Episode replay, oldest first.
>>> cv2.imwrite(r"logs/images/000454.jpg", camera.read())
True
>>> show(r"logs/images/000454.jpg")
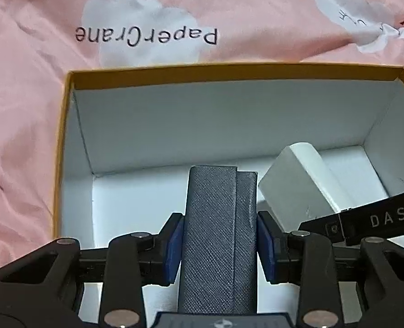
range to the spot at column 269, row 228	0.121 meters
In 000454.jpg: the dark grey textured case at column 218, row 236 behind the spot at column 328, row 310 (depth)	0.068 meters
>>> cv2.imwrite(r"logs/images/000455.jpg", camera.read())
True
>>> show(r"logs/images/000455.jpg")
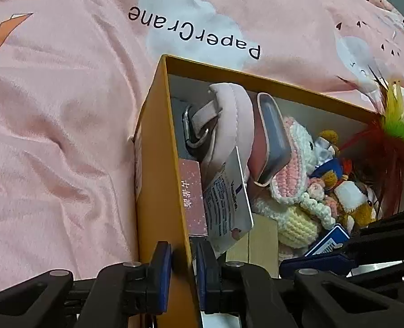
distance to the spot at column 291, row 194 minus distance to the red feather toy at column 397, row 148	-0.047 meters
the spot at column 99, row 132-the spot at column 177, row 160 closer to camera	the spot at column 177, row 160
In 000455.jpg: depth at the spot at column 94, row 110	0.246 meters
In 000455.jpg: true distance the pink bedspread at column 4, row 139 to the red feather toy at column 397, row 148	0.332 meters
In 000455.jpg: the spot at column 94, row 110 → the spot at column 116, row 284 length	0.187 meters
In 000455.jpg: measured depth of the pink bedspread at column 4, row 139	0.197 meters
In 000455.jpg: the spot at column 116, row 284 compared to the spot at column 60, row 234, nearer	the spot at column 116, row 284
